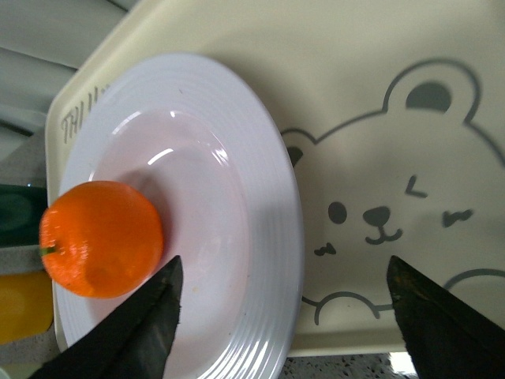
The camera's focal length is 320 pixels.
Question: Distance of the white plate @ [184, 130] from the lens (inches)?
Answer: Its depth is about 7.9 in.

